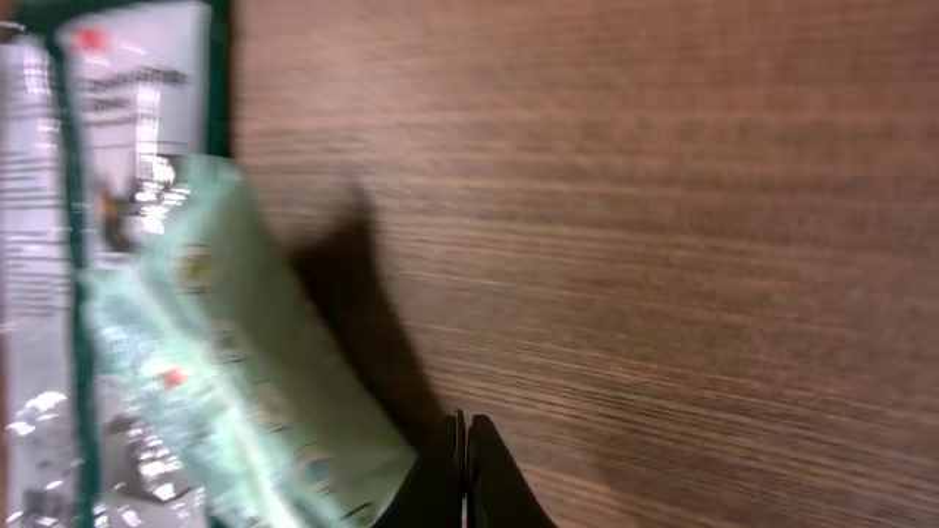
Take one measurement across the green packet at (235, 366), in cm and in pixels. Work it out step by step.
Real span ≈ 5.6 cm
Opposite edges: (146, 422), (314, 317)
Apparent span = √((314 - 146)² + (422 - 317)²) = 198 px
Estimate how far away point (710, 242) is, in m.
0.107
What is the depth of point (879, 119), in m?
0.093
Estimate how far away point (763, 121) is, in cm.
10.1
